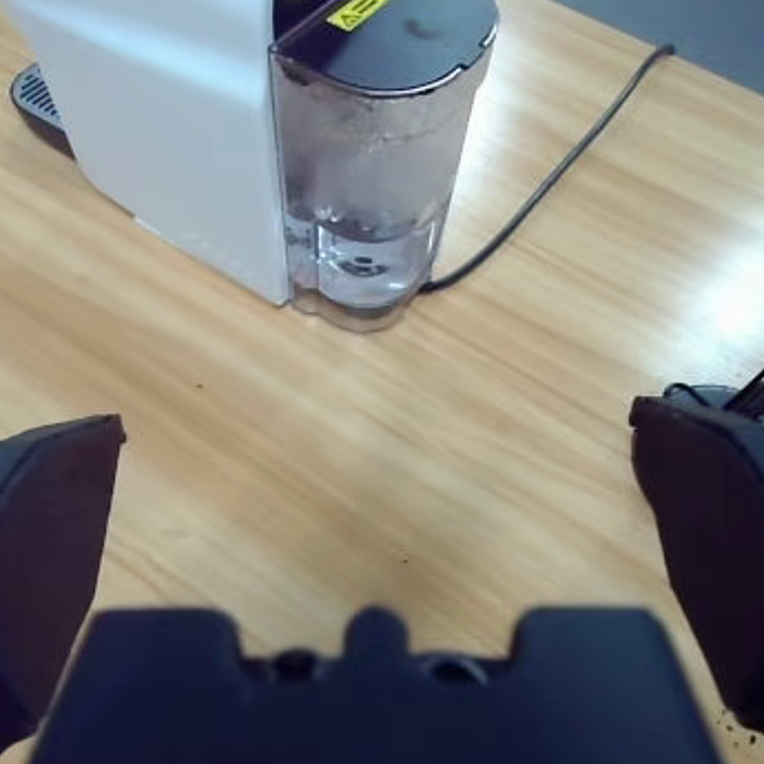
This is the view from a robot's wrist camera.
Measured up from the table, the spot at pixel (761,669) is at 0.258m.
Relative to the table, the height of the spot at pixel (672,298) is 0.000m.
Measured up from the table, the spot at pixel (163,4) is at 0.164m.
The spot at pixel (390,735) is 0.288m above the table.
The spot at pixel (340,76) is 0.166m above the table.
